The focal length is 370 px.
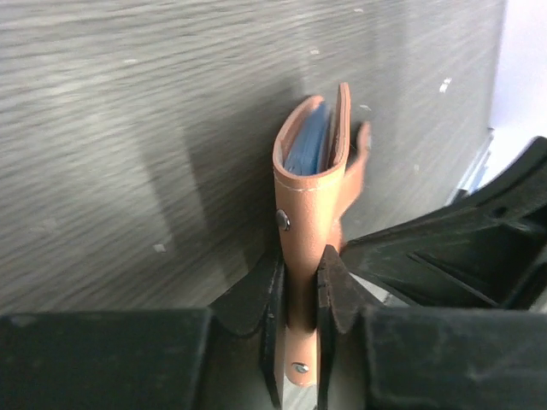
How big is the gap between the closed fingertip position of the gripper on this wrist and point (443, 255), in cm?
7.8

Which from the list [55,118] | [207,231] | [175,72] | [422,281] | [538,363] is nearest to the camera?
[538,363]

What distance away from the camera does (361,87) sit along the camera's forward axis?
0.658ft

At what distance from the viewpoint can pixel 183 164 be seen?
118mm

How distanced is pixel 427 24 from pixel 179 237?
0.246 metres

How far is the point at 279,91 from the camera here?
147 millimetres

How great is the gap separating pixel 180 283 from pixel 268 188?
0.171 feet

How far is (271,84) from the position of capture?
14.3 centimetres

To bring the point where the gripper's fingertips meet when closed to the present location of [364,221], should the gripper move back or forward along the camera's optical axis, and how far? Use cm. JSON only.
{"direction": "forward", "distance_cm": 9.2}

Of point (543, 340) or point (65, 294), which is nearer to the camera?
point (543, 340)

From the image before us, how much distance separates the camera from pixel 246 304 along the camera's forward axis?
85mm

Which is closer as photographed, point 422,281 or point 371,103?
point 422,281

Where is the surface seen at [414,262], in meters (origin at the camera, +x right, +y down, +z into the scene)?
(0.071, 0.029, 0.180)

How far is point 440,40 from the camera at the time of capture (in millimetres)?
292

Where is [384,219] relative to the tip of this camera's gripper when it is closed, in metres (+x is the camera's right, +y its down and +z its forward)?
(0.073, -0.008, 0.121)

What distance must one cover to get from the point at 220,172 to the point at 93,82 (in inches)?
1.95

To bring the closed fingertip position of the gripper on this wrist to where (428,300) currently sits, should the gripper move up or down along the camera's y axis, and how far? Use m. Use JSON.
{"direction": "down", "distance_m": 0.031}

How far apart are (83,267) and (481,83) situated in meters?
0.514

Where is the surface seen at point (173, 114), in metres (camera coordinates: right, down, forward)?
(-0.029, -0.027, 0.112)

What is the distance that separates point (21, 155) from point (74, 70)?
2.3 centimetres

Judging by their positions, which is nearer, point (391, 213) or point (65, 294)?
point (65, 294)

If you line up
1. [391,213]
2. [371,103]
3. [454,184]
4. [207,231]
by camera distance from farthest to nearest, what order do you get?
[454,184]
[391,213]
[371,103]
[207,231]

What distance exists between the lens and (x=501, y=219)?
0.155m

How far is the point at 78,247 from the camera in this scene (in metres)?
0.098

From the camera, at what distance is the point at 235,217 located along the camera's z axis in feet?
0.466

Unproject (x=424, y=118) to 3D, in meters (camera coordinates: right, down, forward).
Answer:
(0.126, -0.072, 0.297)

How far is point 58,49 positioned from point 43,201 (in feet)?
0.113
